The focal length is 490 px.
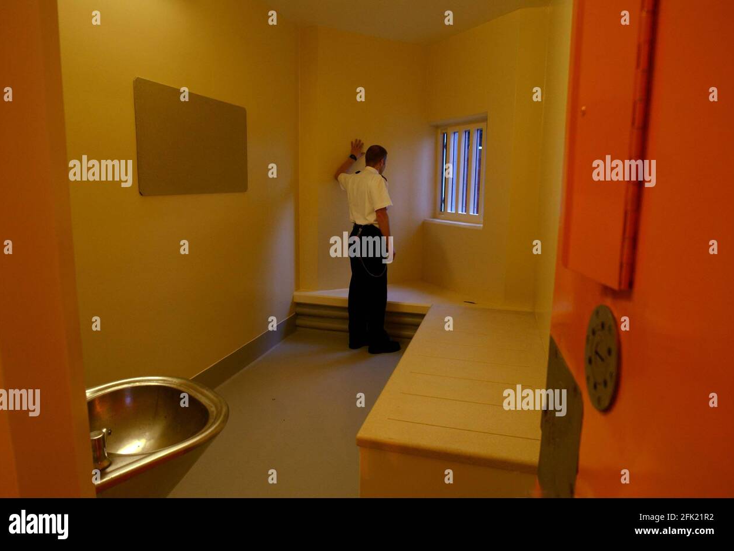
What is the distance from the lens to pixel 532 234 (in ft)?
12.1

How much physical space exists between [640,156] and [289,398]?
9.27 feet

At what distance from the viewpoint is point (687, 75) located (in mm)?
493

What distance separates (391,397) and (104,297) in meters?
1.39

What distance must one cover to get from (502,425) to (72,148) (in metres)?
2.05

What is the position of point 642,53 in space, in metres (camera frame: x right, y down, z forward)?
(0.32, -0.25, 0.57)

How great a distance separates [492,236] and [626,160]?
3.42m

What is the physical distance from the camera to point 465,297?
165 inches

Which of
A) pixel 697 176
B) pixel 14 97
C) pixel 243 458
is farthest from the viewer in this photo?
pixel 243 458

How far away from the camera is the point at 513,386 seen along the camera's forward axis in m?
2.18

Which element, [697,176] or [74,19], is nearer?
[697,176]

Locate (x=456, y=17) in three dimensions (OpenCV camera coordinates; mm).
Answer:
(679, -1963, 3750)

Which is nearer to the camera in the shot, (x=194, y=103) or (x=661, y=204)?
(x=661, y=204)

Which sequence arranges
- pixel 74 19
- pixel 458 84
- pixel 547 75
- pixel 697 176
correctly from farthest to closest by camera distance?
pixel 458 84
pixel 547 75
pixel 74 19
pixel 697 176

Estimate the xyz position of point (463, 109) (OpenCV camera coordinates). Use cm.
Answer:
(81, -139, 412)

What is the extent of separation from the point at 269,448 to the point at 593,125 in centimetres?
229

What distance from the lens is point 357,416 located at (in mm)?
2908

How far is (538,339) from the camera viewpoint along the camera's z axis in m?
2.96

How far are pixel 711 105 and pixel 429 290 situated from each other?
407 cm

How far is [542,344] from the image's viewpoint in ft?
9.25

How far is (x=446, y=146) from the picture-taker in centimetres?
466

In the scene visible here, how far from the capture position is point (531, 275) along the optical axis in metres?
3.71

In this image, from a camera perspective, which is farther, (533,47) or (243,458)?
(533,47)
